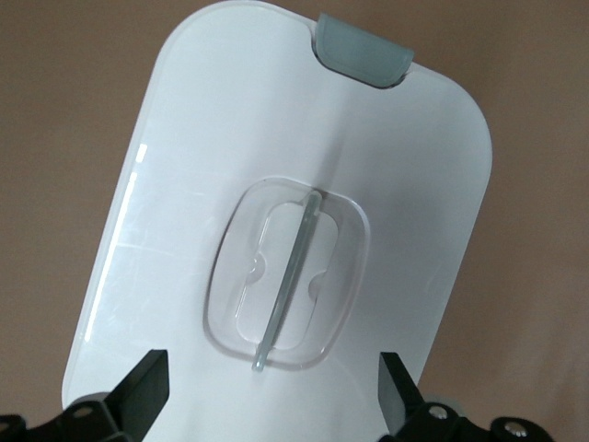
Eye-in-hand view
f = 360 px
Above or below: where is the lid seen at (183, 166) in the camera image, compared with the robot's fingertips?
above
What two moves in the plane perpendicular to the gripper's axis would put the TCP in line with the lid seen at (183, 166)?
2.4in to the left, 3.7in up
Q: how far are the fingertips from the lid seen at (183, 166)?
5.2in
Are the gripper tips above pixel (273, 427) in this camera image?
yes
